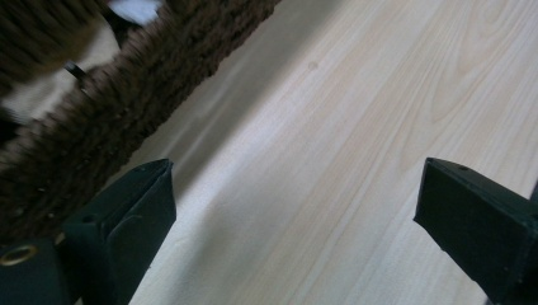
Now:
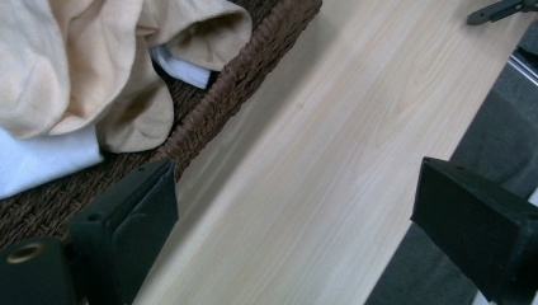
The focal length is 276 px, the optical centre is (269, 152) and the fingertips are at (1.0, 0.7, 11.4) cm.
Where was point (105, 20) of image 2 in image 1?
out of view
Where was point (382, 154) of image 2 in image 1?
[444, 133]
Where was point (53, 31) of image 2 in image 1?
out of view
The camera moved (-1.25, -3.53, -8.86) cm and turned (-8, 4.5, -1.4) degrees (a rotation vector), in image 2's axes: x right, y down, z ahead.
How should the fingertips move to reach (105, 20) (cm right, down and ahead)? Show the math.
Match in image 1: out of view, so can't triangulate
Depth ≈ 18.4 cm
Right of the camera = (x - centre x) · depth / focal length = (105 - 269) · 18.4 / 276 = -10.9 cm
Down from the camera = (y - centre y) · depth / focal length = (20 - 152) · 18.4 / 276 = -8.8 cm
From the fingertips = (right, down, depth) - fingertips = (-10.9, -8.8, 18.4) - (1.0, 0.7, 11.4) = (-11.9, -9.5, 7.0) cm
Between the fingers? no
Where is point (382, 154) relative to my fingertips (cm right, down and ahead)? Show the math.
Match in image 1: (444, 133)
Lens distortion: small
Corrected for the turn = (444, 133) rotated by (8, -4.5, 1.4) degrees = (419, 99)
Shift in y = 99 - 154 = -55 px
Pixels from centre = 99 - 152 = -53 px
Depth = (focal length · move down - pixels from centre · move ahead) / shift = (276 · (-3.53) - (-53) · (-8.86)) / (-55) = (-974.28 - 469.58) / (-55) = -1443.86 / (-55) = 26.3 cm
Right of the camera = (x - centre x) · depth / focal length = (382 - 269) · 26.3 / 276 = 10.8 cm
Down from the camera = (y - centre y) · depth / focal length = (154 - 152) · 26.3 / 276 = 0.2 cm
From the fingertips = (right, down, depth) - fingertips = (10.8, 0.2, 26.3) - (1.0, 0.7, 11.4) = (9.8, -0.5, 14.9) cm
Between the fingers? no
